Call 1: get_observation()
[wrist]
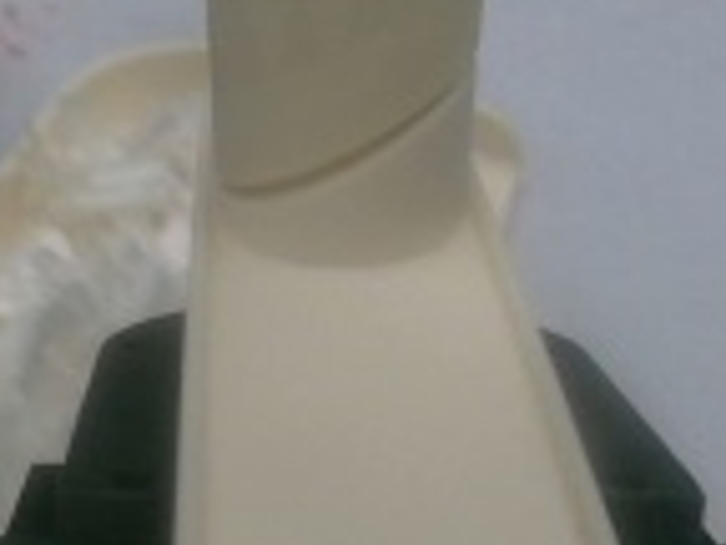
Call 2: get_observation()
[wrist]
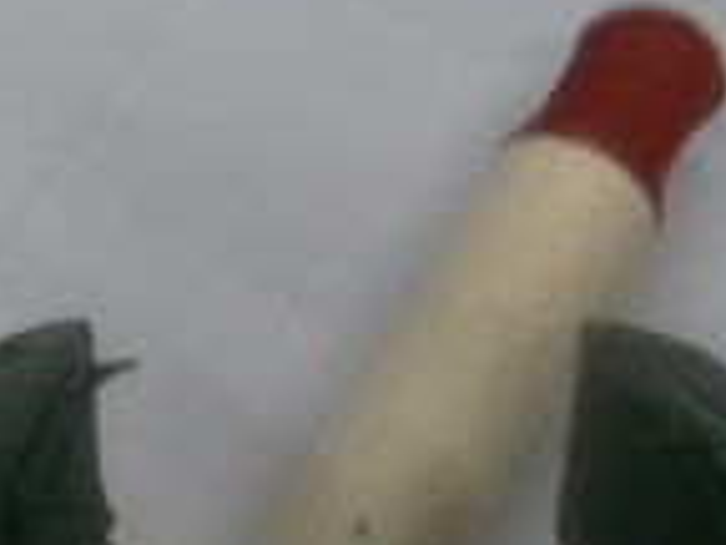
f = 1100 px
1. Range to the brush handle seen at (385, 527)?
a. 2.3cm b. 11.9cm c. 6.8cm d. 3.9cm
b. 11.9cm
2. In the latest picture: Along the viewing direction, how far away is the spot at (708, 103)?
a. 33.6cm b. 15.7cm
b. 15.7cm
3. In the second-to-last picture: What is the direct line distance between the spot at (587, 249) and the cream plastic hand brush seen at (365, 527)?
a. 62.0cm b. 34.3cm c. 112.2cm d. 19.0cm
d. 19.0cm
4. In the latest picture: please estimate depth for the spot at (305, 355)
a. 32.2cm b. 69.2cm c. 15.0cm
c. 15.0cm
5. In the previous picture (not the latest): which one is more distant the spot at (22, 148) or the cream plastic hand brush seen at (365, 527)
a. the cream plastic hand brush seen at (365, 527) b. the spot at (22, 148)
b. the spot at (22, 148)
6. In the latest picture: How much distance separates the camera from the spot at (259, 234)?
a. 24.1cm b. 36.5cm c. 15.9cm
c. 15.9cm
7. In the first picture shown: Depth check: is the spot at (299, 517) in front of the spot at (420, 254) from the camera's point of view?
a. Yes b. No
a. Yes
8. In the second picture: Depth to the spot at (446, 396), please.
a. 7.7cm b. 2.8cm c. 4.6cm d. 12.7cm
d. 12.7cm
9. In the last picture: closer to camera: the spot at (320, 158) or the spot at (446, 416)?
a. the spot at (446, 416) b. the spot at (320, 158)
a. the spot at (446, 416)
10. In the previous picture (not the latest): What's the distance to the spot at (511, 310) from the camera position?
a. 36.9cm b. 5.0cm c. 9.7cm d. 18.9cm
c. 9.7cm
